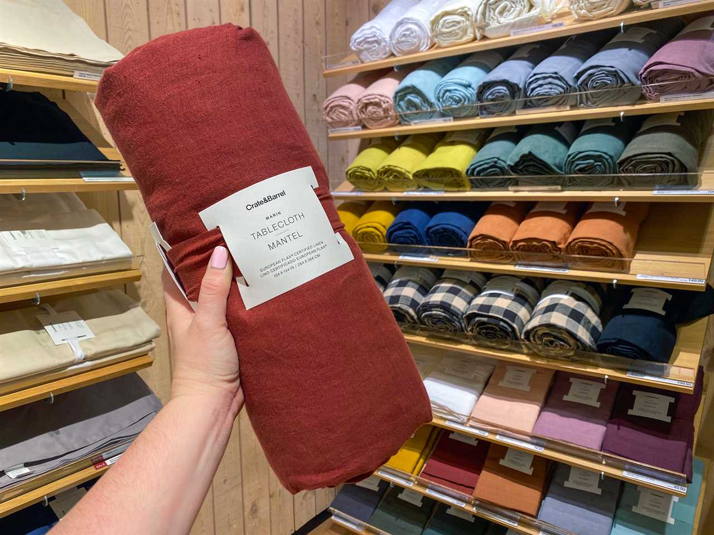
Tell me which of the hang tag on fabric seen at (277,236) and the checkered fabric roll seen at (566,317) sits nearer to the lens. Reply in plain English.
Weighing the hang tag on fabric seen at (277,236) against the checkered fabric roll seen at (566,317) for camera distance, the nearer is the hang tag on fabric.

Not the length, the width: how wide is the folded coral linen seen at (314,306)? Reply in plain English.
The width of the folded coral linen seen at (314,306) is 141 millimetres.

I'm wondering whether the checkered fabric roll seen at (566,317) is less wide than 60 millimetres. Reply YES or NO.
NO

